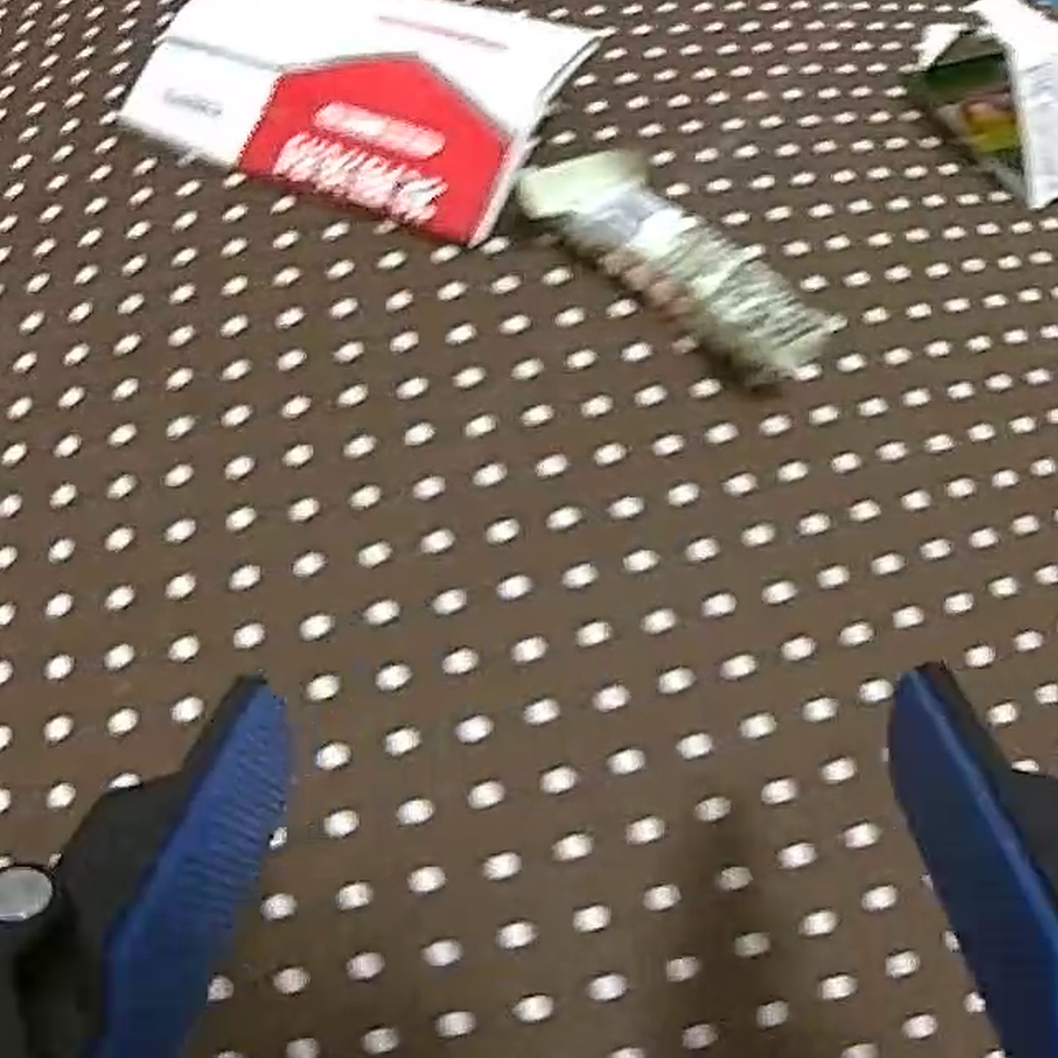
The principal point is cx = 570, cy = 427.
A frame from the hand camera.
1. From the gripper camera's point of view, where exactly is the crumpled wrapper? Please answer with x, y, z in cm using the axes x right, y down, z forward.
(1.9, -3.5, 21.7)
